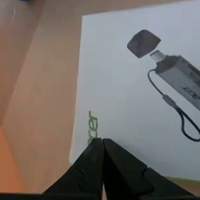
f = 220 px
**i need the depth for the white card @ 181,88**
10.0 centimeters.

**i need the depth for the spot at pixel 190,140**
9.6 centimeters.

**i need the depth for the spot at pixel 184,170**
9.5 centimeters.

